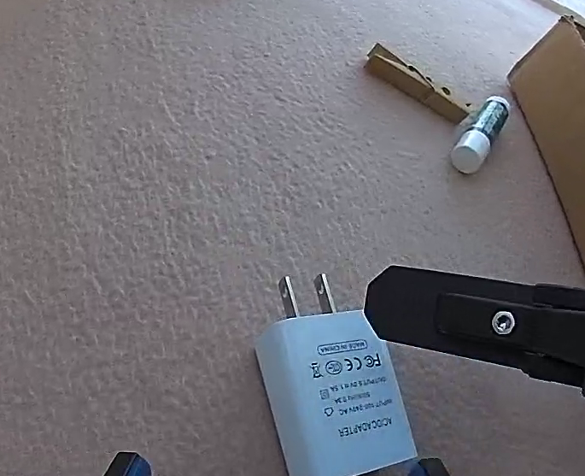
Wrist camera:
Tell me which of the adapter at (333, 408) and the point at (217, 139) sits nearer to the lens. -> The adapter at (333, 408).
What's the length of the vector from the point at (254, 15) to the adapter at (333, 408)? Roughly is fine. -> About 197 millimeters.
Which is the far one, the point at (442, 240) or the point at (281, 401)? -> The point at (442, 240).
What depth does the camera see the point at (264, 91) at? Roughly is fine. -> About 221 millimeters.
What is the distance between the camera and the point at (257, 94)? Roughly is fine. -> About 219 millimeters.
How far is the point at (254, 15) from me, looking through this camera? Roughly is fine. -> About 249 millimeters.
What's the camera's distance to the point at (532, 4)? Roughly is fine. -> About 463 millimeters.
